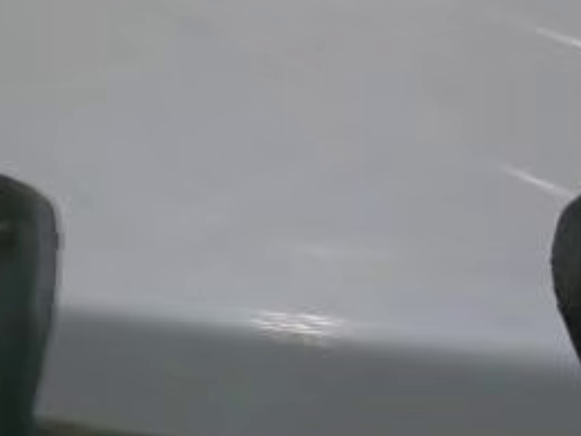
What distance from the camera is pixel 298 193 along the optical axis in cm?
25.9

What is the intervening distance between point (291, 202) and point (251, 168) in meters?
0.02

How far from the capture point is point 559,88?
335mm

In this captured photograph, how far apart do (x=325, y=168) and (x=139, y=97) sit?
83 mm

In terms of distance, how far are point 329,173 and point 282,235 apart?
3.8 centimetres

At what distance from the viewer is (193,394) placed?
8.50 inches

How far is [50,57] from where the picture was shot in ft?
1.14

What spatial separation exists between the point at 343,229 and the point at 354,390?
5.0 cm

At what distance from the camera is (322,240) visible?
0.24 meters

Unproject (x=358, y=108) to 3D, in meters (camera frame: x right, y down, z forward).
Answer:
(0.023, -0.039, 0.313)

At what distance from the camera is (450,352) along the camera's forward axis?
0.662 ft

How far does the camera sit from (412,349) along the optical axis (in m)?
0.20

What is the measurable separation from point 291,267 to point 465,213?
0.181 feet

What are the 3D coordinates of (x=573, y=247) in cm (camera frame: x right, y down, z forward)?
(3.1, 0.3, 10.1)

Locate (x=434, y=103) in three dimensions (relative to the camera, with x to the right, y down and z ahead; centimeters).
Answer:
(5.1, -4.1, 31.9)

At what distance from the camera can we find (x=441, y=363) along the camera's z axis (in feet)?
0.66

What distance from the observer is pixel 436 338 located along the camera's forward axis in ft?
0.67
